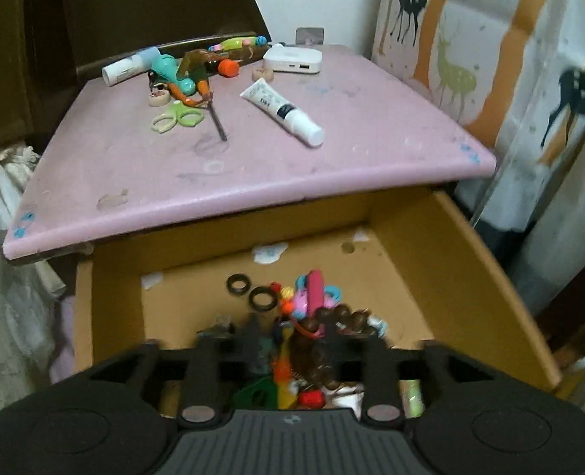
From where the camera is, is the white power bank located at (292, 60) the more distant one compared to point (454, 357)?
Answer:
Yes.
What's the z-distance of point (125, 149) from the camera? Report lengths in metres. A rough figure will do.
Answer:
About 0.25 metres.
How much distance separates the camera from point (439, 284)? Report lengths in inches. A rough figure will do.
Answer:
About 13 inches.
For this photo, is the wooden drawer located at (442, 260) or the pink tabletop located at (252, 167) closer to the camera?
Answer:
The pink tabletop.
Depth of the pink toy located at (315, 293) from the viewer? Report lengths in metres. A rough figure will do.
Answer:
About 0.36 metres.
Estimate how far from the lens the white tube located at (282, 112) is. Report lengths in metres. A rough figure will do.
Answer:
About 0.27 metres.
